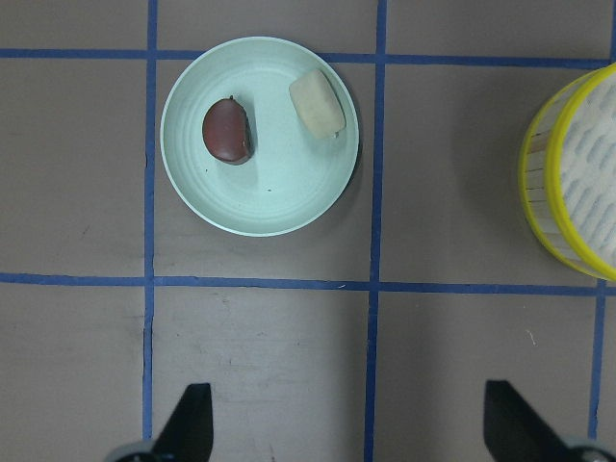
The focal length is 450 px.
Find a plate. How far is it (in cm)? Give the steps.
Position in the image: (295, 173)
Opposite edges: (259, 37), (259, 236)
Size in the image = 236 - 37 = 199 px
True size ≈ 20.0 cm
Depth = focal length * true size / size in the image = 450 * 20.0 / 199 = 45.2 cm
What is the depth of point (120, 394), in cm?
48.6
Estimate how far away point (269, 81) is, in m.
0.47
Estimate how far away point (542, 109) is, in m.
0.46
